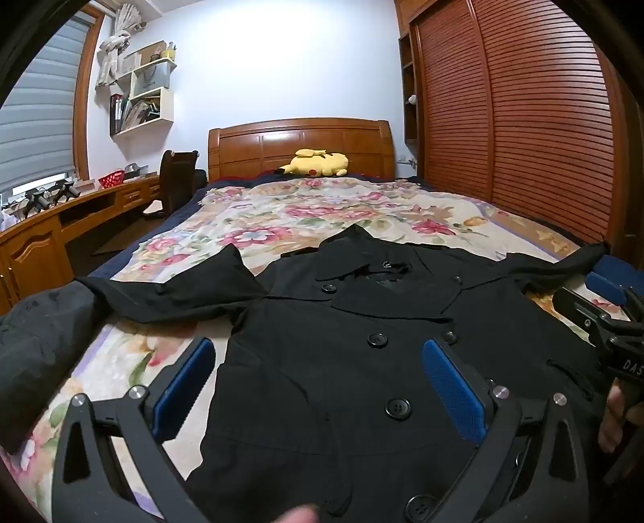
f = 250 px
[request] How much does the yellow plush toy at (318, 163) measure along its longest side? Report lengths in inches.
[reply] 16.0
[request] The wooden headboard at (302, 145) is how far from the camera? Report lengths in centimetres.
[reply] 170.7
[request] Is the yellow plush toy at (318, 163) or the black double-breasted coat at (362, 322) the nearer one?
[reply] black double-breasted coat
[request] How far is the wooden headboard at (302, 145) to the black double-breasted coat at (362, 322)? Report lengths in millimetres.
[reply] 1725
